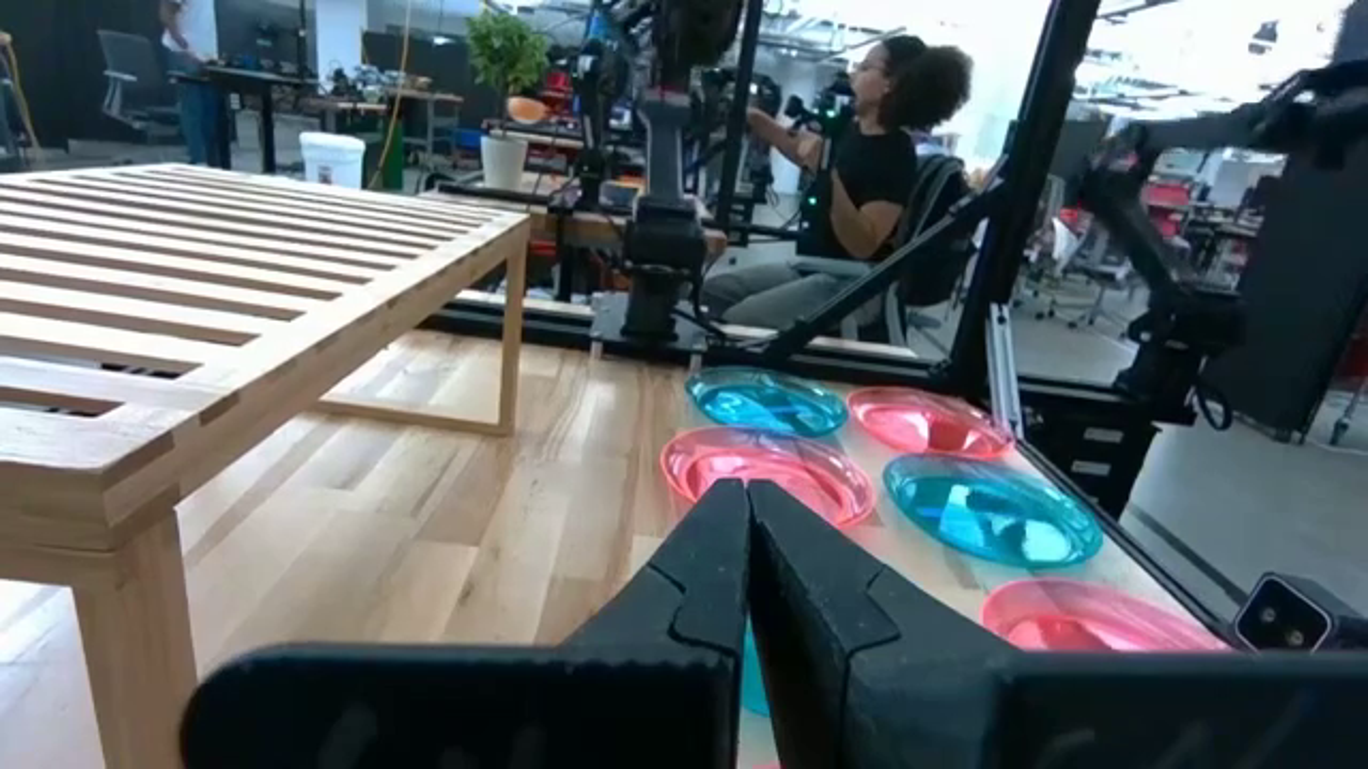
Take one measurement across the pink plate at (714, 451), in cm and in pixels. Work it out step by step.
Actual size ≈ 16.8 cm
Opposite edges: (661, 454), (874, 491)
Size in the image = √((874 - 661)² + (491 - 454)²) = 216 px
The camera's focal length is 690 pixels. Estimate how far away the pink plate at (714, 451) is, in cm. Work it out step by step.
Distance = focal length · actual size / size in the image = 690 · 16.8 / 216 = 53.7 cm
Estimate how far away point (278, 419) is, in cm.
19.8
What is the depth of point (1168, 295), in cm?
80.3
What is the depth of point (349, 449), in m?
0.49
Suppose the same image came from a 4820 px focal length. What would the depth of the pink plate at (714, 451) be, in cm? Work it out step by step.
Distance = focal length · actual size / size in the image = 4820 · 16.8 / 216 = 374.9 cm
